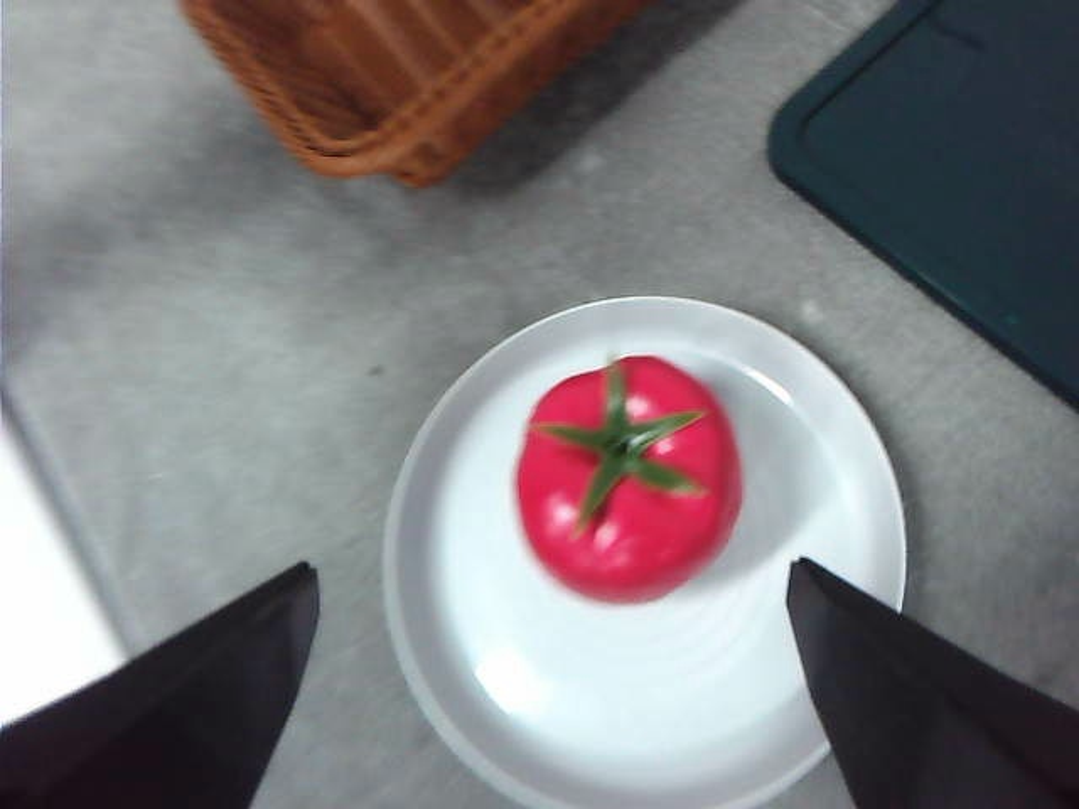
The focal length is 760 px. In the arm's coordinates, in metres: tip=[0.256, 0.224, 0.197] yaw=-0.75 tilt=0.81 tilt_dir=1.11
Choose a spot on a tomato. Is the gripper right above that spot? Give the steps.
Tomato: at (626, 481)
Spot straight below the gripper: (686, 662)
Offset right in the image ≈ -0.007 m
Offset up in the image ≈ 0.049 m
Image right, in the arm's axes = (cos(yaw), sin(yaw)) = (cos(-0.75), sin(-0.75)) = (0.732, -0.682)
Image up, in the arm's axes = (-sin(yaw), cos(yaw)) = (0.682, 0.732)
Move = offset right · image right + offset up · image up = -0.007 · (0.732, -0.682) + 0.049 · (0.682, 0.732) = (0.028, 0.041) m
New position = tip + move = (0.256, 0.224) + (0.028, 0.041) = (0.284, 0.265) m
Distance to move = √(0.028² + 0.041²) = 0.050 m
Lined up (within 0.02 m)? 0.050 ≥ 0.02, so no
